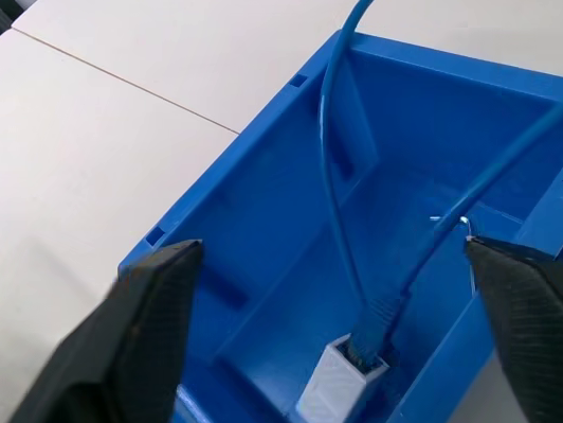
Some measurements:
nearest pick (the spot at x=255, y=351, the spot at x=18, y=280) ... the spot at x=255, y=351
the spot at x=253, y=368 distance from viewpoint ... 21 cm
measured distance the spot at x=255, y=351 to the spot at x=264, y=393 ... 2 cm
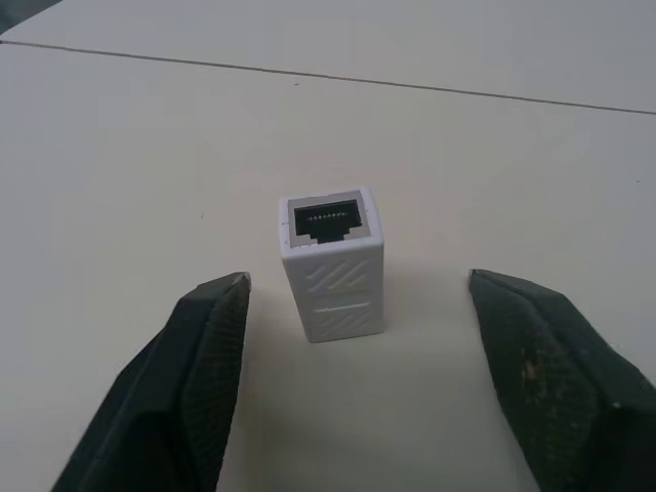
nearest pick (the spot at x=577, y=357, the white coupler located at x=332, y=263) ... the spot at x=577, y=357
the spot at x=301, y=268 distance from viewpoint ... 8 cm
measured distance the white coupler located at x=332, y=263 to the spot at x=406, y=469 ... 4 cm
